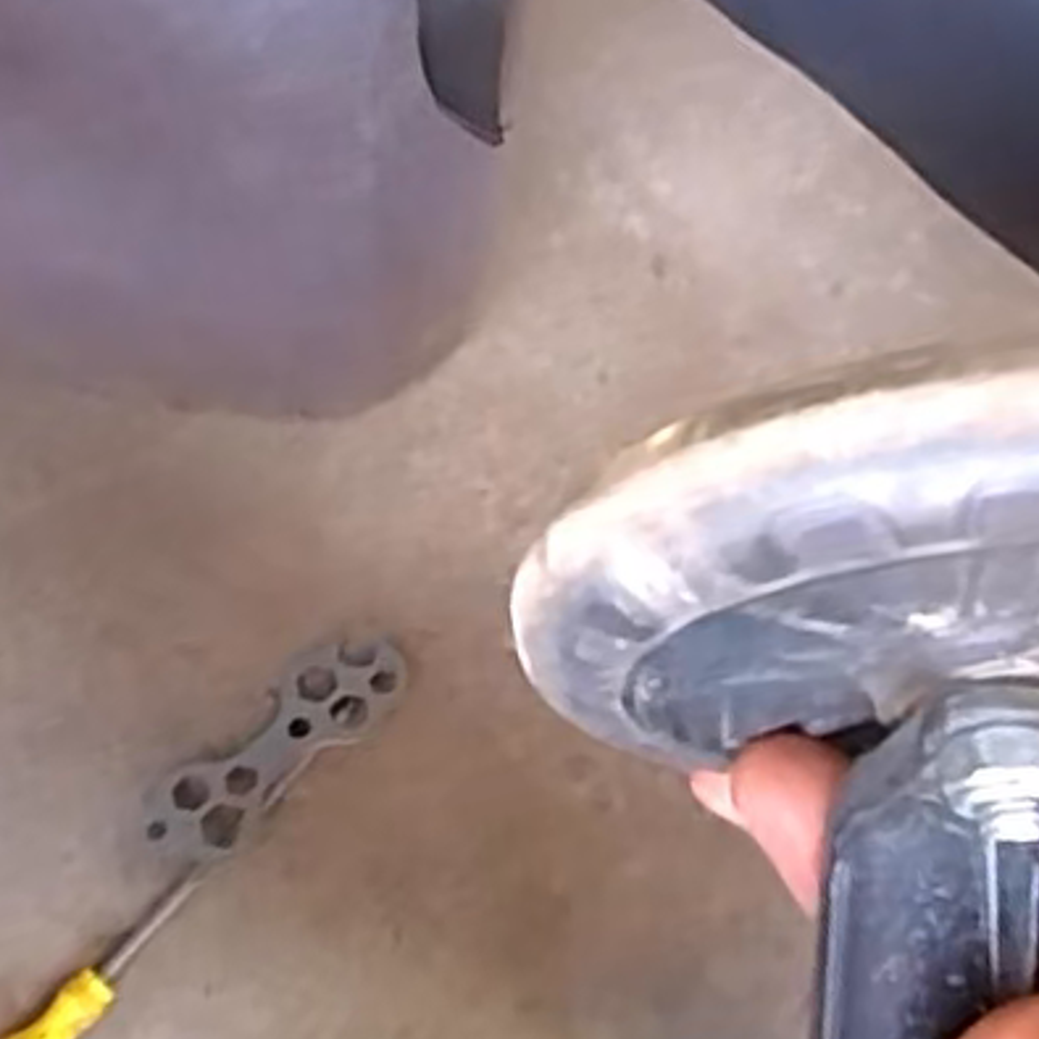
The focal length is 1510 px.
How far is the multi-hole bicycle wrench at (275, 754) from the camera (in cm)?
60.9
